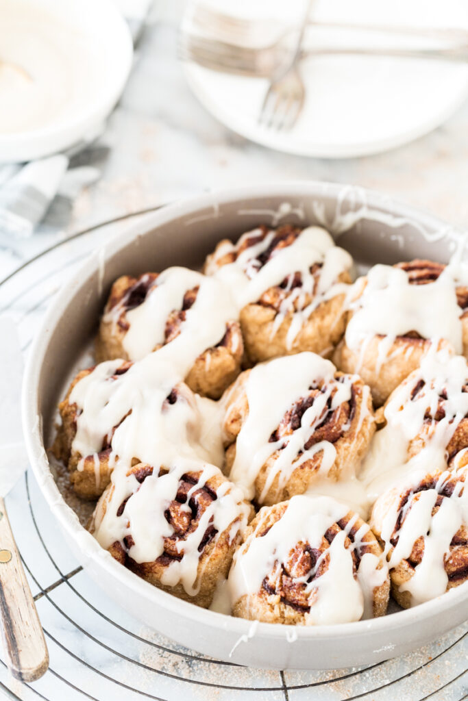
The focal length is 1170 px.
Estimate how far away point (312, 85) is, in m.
0.722
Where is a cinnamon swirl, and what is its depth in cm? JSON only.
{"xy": [129, 422], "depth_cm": 52.7}
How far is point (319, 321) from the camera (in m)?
0.580
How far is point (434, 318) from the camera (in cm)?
57.0
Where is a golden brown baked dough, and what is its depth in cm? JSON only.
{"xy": [176, 528], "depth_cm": 50.3}
